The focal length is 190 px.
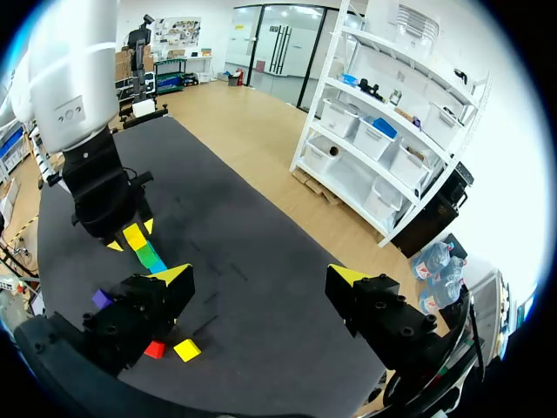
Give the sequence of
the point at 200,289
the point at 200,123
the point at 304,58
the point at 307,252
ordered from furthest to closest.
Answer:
the point at 304,58
the point at 200,123
the point at 307,252
the point at 200,289

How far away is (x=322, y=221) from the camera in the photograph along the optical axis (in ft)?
4.644

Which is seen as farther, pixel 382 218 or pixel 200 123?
pixel 200 123

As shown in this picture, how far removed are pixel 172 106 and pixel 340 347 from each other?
3.102 meters

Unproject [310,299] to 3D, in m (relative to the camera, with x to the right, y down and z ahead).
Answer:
(0.086, 0.190, 0.323)

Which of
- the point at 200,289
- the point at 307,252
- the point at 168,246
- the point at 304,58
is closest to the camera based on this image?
the point at 200,289

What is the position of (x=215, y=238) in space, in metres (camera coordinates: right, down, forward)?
(-0.109, 0.074, 0.374)

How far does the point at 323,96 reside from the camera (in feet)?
8.511

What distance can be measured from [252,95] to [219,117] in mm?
1270

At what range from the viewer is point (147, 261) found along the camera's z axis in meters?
0.257

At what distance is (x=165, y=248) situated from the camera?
0.330 m

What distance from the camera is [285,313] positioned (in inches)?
11.63

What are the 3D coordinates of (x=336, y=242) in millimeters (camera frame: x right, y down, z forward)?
(524, 298, 1303)

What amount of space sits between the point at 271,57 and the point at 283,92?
0.774 metres

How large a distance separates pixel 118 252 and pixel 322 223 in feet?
4.424

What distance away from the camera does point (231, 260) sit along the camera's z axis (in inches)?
13.70

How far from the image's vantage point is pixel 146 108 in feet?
5.444

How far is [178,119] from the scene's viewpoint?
2.024 metres

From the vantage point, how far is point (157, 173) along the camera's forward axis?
1.503ft

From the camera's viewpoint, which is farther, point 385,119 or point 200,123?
point 200,123

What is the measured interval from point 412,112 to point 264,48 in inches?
120.35

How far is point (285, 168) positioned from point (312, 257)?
4.788 ft

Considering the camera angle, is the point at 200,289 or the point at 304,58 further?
the point at 304,58
